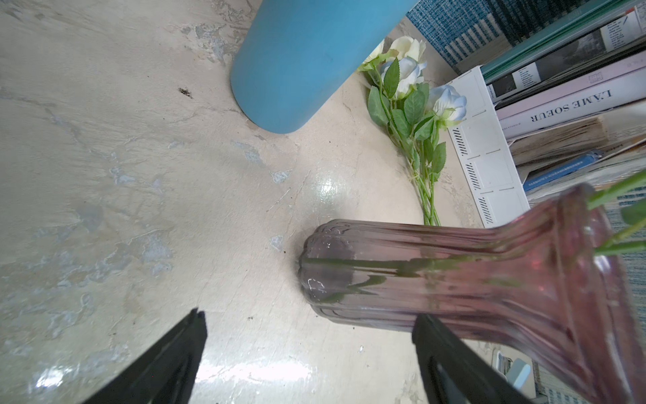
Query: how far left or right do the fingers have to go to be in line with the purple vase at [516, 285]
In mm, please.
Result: right by 93
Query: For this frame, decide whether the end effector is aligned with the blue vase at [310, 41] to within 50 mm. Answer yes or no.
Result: No.
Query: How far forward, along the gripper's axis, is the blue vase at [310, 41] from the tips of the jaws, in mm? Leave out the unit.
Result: 122
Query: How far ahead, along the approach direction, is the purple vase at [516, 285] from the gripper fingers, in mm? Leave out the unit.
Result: 12
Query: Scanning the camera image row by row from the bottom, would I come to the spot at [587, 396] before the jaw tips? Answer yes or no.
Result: Yes.
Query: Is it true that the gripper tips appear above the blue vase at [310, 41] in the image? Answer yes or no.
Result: No.
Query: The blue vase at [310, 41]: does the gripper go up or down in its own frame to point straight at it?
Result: up
